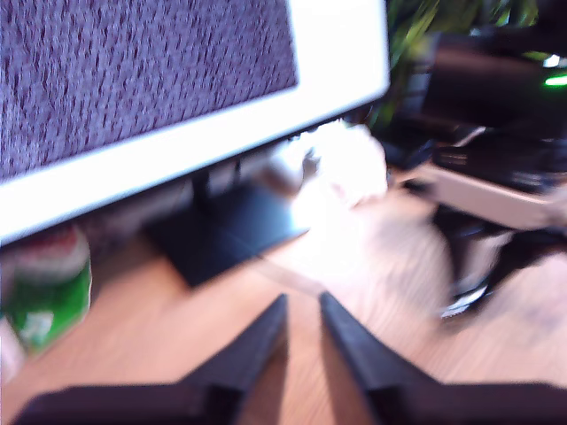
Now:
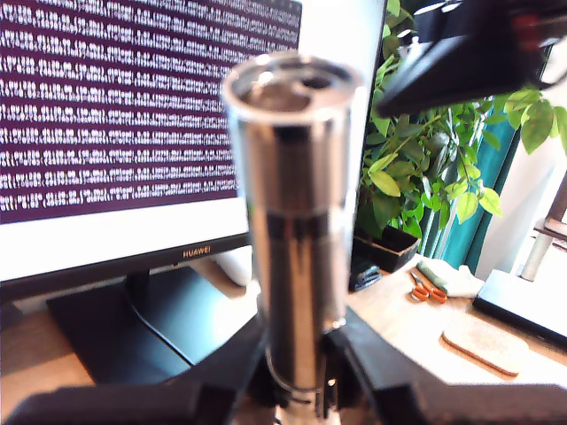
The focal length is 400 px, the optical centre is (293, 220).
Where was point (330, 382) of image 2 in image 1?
moved
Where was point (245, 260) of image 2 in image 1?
[294, 161]
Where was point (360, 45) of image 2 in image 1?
out of view
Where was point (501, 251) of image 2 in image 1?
out of view
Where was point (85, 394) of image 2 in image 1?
on the gripper
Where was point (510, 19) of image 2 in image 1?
out of view
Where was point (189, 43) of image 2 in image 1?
out of view
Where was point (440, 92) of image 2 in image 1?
out of view
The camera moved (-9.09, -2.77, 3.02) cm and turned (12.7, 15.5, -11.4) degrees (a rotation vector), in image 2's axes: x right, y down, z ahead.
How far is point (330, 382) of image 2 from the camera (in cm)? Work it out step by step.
Same point in image 1: it moved, so can't triangulate
Estimated depth ≈ 10.1 cm
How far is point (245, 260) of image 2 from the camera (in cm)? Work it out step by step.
Same point in image 1: (294, 161)
Lens distortion: small
Without the rotation = (294, 161) rotated by (-12.7, -15.5, 11.4) degrees = (187, 240)
Shift in x = 187 - 245 = -58 px
Pixels from centre = 187 - 293 = -106 px
Depth = (focal length · move right - pixels from centre · move ahead) / shift = (400 · (-9.09) - (-106) · 3.02) / (-58) = (-3636 - (-320.12)) / (-58) = -3315.88 / (-58) = 57.2 cm
